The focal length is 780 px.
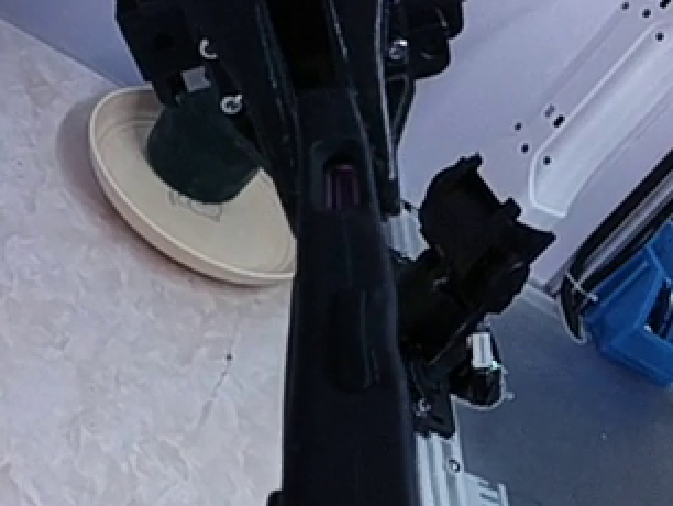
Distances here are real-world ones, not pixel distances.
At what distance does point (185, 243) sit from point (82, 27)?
0.28 meters

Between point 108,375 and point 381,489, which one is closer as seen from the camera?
point 381,489

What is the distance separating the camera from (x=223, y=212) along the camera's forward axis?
580mm

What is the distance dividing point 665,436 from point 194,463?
0.58 m

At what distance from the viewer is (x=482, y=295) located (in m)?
0.55

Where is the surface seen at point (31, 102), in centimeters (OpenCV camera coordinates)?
(-22.4, -10.9, 53.5)

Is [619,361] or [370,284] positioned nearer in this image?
[370,284]

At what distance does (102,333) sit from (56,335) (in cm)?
3.0

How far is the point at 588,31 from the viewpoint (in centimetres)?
69.9

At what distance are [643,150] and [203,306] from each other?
506 mm

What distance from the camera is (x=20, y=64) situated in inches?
21.90

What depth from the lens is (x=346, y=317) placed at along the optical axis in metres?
0.09

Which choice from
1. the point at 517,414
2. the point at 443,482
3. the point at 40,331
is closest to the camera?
the point at 40,331

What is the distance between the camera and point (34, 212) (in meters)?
0.46

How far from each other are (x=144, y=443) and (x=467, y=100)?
48.9 cm

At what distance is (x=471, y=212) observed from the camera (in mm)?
549

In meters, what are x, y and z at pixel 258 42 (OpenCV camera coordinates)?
(-0.017, -0.047, 0.169)

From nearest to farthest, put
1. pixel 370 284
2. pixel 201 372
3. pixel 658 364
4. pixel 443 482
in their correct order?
pixel 370 284 < pixel 201 372 < pixel 443 482 < pixel 658 364

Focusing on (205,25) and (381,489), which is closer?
(381,489)

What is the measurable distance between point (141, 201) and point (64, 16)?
0.26 metres

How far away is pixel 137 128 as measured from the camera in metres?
0.57

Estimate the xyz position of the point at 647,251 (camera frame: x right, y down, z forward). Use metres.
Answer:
(0.337, 0.001, 0.797)

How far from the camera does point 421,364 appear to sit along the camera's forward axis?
0.56 m
